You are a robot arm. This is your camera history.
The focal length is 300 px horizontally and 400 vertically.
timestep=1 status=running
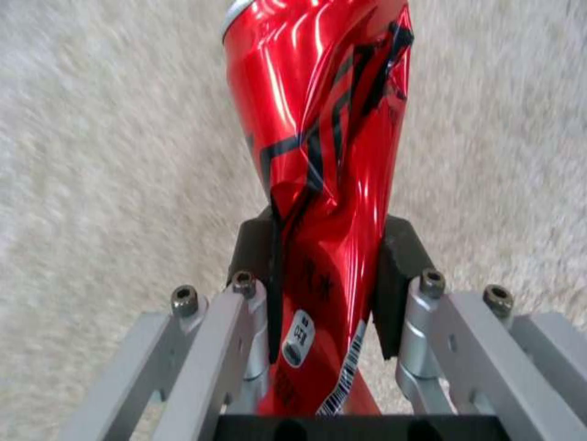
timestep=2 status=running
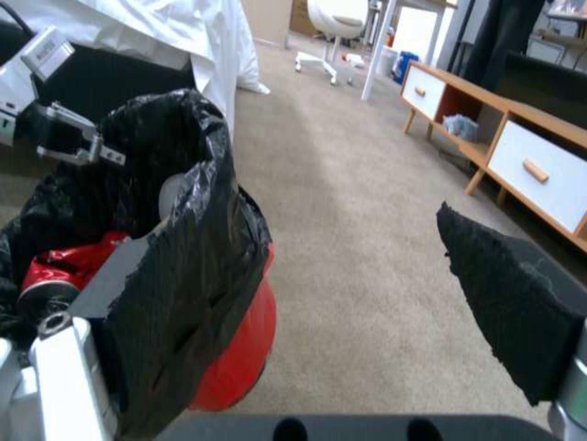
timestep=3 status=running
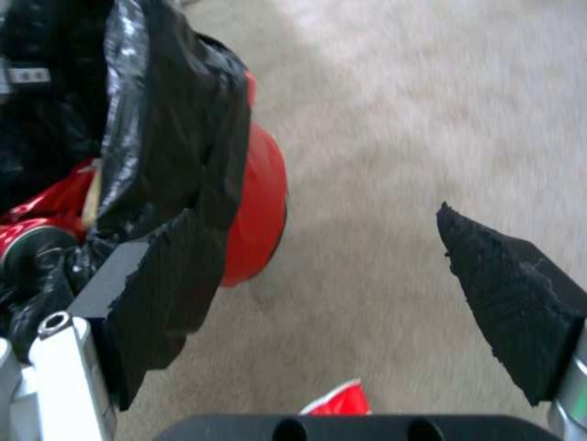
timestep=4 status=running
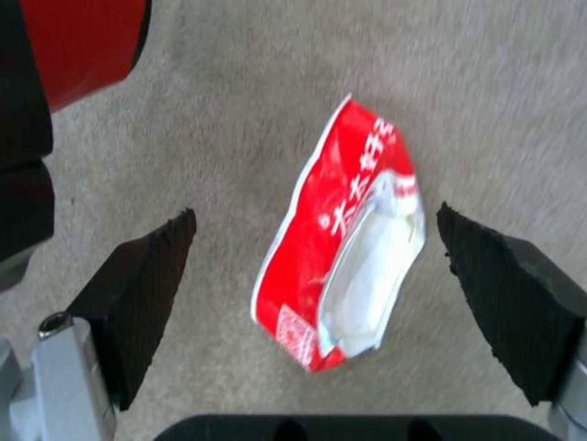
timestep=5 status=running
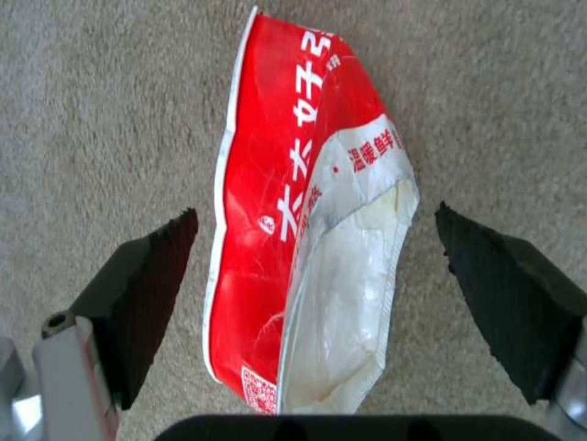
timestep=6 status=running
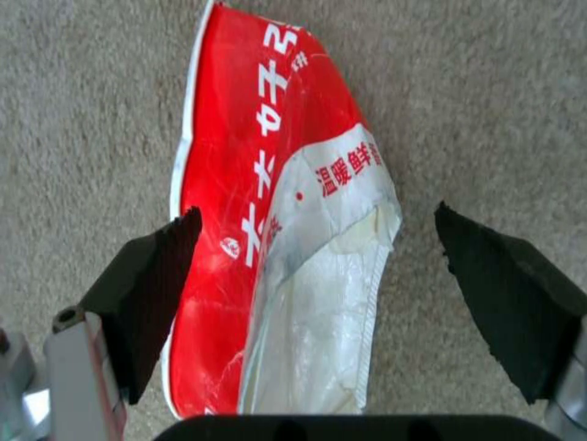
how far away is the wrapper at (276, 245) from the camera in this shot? 7.9 cm.
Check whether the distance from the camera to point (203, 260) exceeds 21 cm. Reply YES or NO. NO.
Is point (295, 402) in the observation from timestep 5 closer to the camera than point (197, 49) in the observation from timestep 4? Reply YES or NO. YES.
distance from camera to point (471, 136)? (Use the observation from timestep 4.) 22.5 cm.
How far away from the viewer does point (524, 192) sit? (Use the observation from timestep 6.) 11.5 cm.
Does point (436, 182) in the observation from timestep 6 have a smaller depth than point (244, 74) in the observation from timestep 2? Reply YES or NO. YES.
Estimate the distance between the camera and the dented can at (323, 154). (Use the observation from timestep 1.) 9.3 cm.
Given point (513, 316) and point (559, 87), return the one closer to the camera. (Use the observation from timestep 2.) Point (513, 316).
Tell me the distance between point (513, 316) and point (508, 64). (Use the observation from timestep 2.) 220.6 cm.
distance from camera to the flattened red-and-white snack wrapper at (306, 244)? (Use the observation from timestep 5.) 9.8 cm.
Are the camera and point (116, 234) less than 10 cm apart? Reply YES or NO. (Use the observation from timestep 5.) NO.
